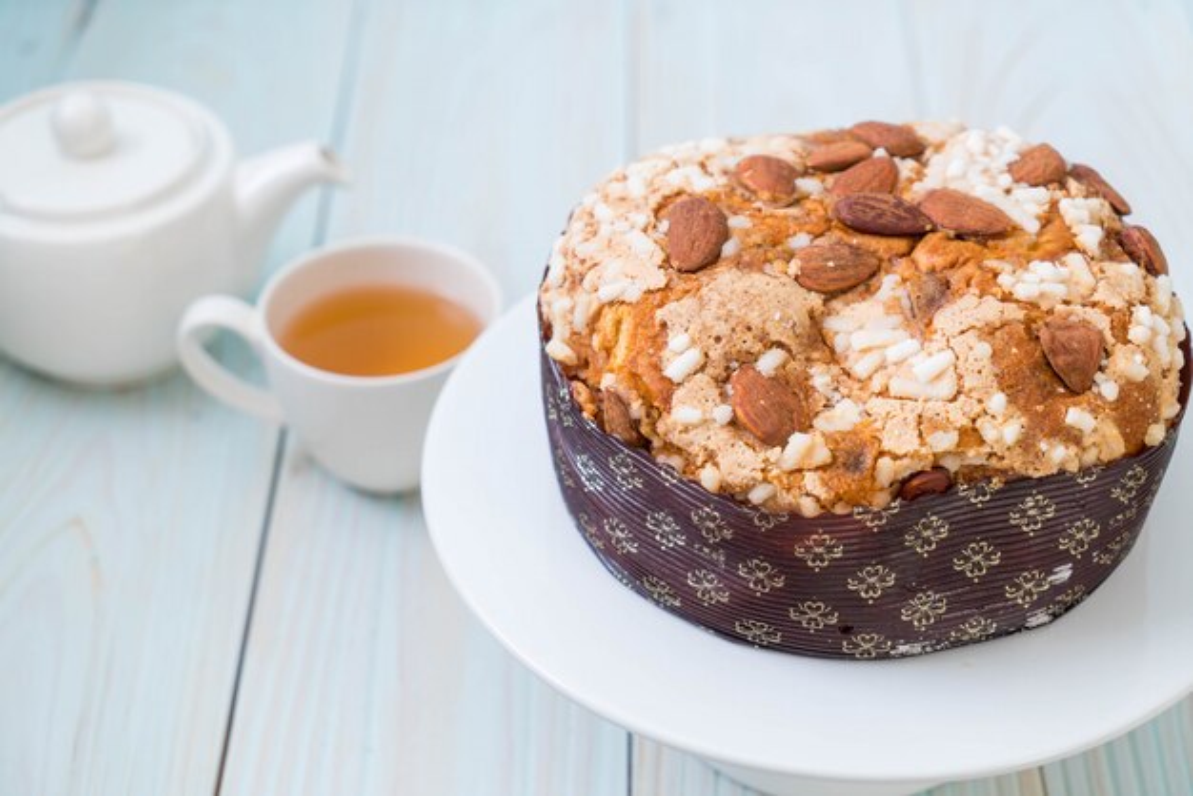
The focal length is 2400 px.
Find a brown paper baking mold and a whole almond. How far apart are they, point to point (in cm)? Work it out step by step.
Brown paper baking mold: at (854, 553), depth ≈ 59.6 cm
Whole almond: at (881, 214), depth ≈ 62.8 cm
Offset across the image ≈ 8.7 cm
Depth offset = 62.8 - 59.6 = 3.2 cm
Distance = √(offset across the image² + depth offset²) = √(8.7² + 3.2²) = 9.3 cm
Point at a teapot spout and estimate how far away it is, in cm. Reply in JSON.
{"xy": [277, 193], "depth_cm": 82.1}
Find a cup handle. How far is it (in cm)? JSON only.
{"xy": [212, 368], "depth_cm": 78.8}
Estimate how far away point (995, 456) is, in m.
0.587
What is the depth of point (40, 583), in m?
0.761
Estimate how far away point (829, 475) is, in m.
0.587
